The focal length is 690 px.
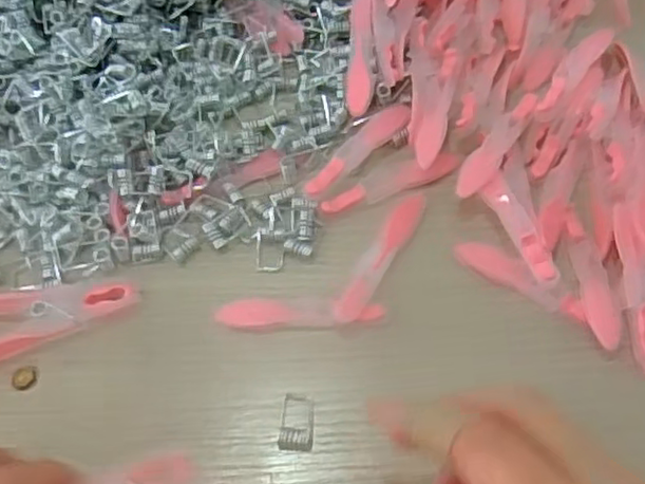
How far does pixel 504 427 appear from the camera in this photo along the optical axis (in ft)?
0.68

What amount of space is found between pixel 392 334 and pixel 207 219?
109mm

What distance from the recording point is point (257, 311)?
32.4cm

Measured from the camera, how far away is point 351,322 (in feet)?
1.01

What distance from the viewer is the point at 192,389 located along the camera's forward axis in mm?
311

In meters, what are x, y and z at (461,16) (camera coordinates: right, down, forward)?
(0.080, -0.130, 0.394)

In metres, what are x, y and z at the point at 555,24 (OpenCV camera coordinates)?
(0.137, -0.127, 0.398)

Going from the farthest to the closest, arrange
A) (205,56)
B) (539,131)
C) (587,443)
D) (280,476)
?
1. (205,56)
2. (539,131)
3. (280,476)
4. (587,443)

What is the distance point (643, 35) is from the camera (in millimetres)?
392

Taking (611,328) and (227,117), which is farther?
(227,117)

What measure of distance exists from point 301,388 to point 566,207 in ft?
0.51

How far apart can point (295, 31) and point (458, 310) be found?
0.631 feet

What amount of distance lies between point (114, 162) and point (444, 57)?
0.18 meters

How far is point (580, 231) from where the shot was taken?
329 millimetres

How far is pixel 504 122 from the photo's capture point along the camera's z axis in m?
0.35

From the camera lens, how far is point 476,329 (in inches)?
12.28

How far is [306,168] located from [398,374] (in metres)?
0.12

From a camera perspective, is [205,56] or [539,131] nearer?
[539,131]

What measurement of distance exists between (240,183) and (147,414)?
0.12 meters

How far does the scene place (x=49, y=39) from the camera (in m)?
0.38

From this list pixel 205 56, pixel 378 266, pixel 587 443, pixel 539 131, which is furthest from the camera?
pixel 205 56

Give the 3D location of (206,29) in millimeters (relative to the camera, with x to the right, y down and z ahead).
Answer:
(-69, -126, 412)

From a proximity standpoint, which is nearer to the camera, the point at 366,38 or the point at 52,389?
the point at 52,389
